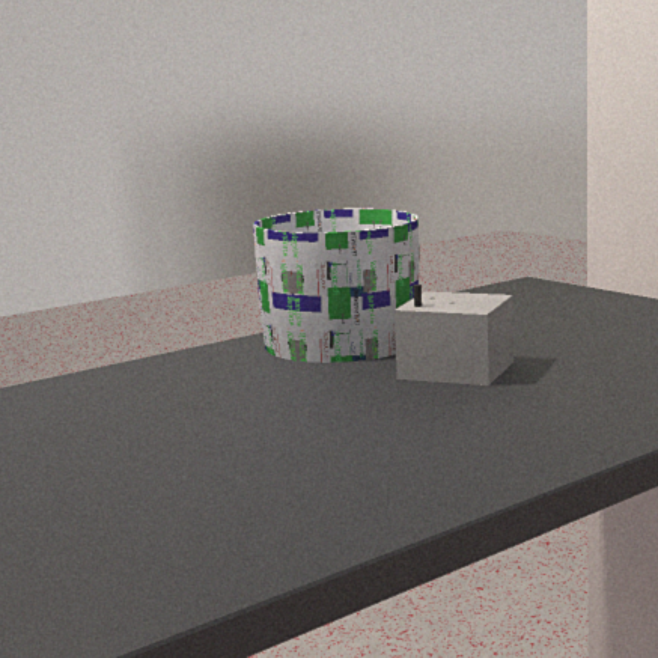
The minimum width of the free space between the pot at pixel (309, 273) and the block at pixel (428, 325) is 2.9 centimetres.
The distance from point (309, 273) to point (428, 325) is 14.3 centimetres.
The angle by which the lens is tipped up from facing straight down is 77 deg.
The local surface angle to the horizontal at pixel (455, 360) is 90 deg.
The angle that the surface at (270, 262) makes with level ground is 89 deg.
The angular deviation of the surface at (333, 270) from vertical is 1 deg.
